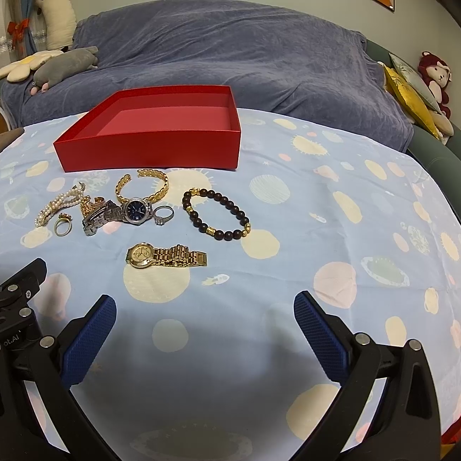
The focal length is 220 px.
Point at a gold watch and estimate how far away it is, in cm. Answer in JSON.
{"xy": [166, 256], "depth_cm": 16.9}
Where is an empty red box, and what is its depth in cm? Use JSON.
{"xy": [150, 149], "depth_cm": 23.4}
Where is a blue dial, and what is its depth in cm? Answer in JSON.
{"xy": [136, 210], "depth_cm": 19.4}
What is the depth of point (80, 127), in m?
0.276
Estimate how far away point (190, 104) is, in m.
0.397
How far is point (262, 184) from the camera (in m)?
0.239
